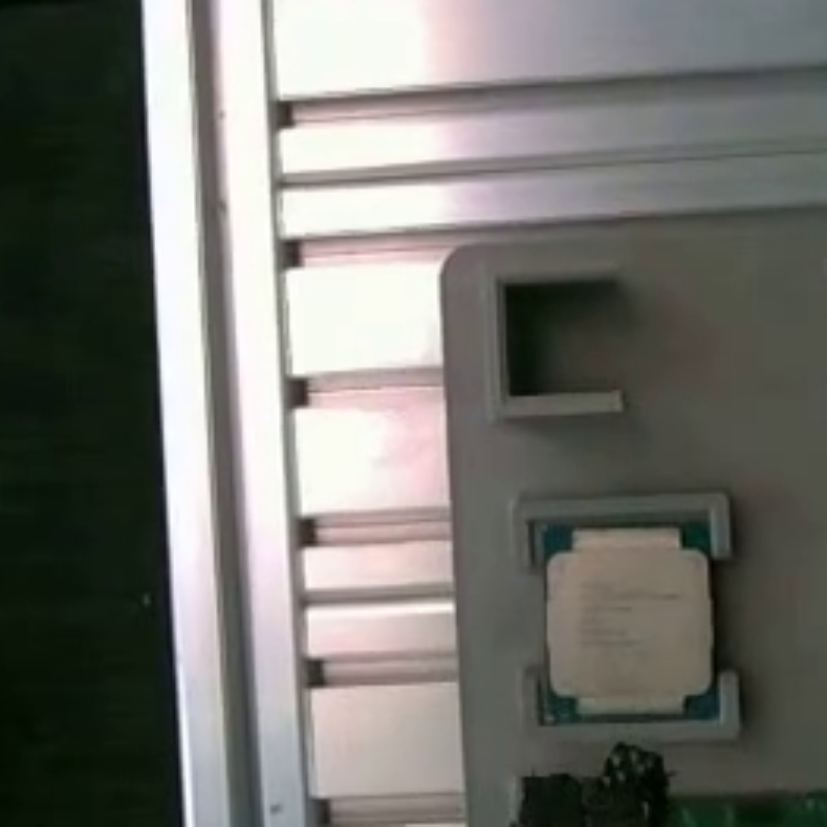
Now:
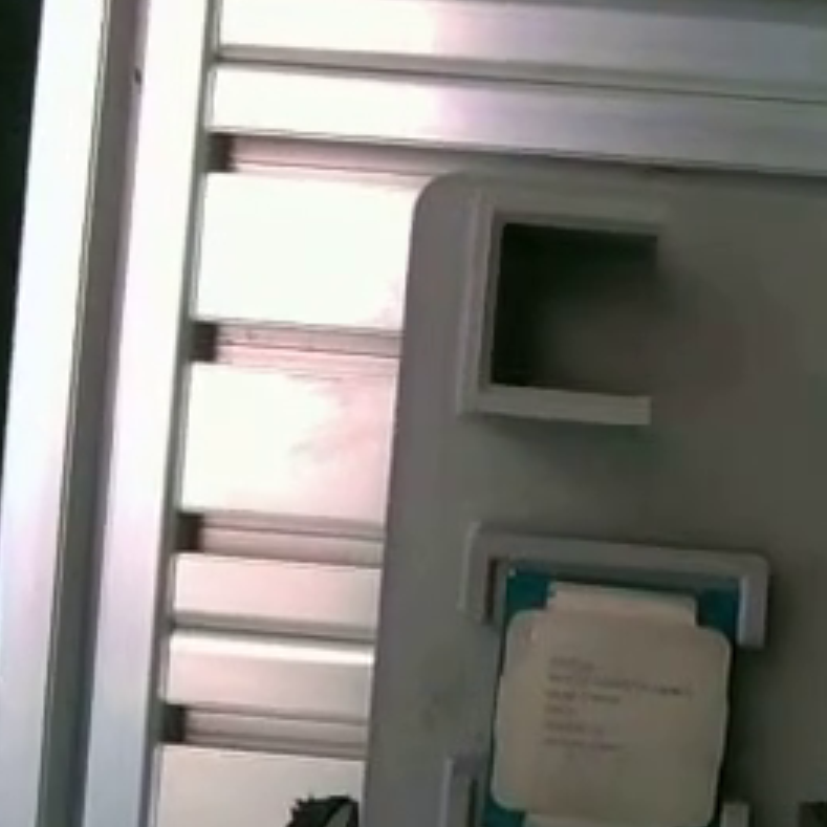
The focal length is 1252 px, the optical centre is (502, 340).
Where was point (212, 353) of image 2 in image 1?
[306, 400]
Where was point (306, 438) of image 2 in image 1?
[384, 452]
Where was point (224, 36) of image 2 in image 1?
[284, 167]
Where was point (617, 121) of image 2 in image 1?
[579, 190]
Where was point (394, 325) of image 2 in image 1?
[437, 362]
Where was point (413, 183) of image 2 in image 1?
[438, 256]
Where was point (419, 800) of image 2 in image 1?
[501, 701]
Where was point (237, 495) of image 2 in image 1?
[339, 501]
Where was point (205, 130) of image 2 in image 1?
[280, 239]
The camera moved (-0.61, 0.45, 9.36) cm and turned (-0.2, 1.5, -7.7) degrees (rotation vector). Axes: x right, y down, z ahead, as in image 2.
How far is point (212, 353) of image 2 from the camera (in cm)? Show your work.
Same point in image 1: (306, 400)
Lens distortion: small
With the camera's turn undone = (306, 400) rotated by (0.2, -1.5, 7.7) degrees = (266, 367)
Parallax in x = 266 - 212 = 54 px
Pixels from centre = 266 - 502 = -236 px
Depth = (focal length * move right - pixels from centre * move ahead) / parallax = (1252 * (-0.61) - (-236) * 9.36) / 54 = (-763.72 - (-2208.96)) / 54 = 1445.24 / 54 = 26.8 cm
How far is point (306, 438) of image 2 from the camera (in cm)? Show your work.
Same point in image 1: (384, 452)
Lens distortion: small
With the camera's turn undone = (384, 452) rotated by (0.2, -1.5, 7.7) degrees = (337, 429)
Parallax in x = 337 - 306 = 31 px
Pixels from centre = 337 - 502 = -165 px
Depth = (focal length * move right - pixels from centre * move ahead) / parallax = (1252 * (-0.61) - (-165) * 9.36) / 31 = (-763.72 - (-1544.4)) / 31 = 780.68 / 31 = 25.2 cm
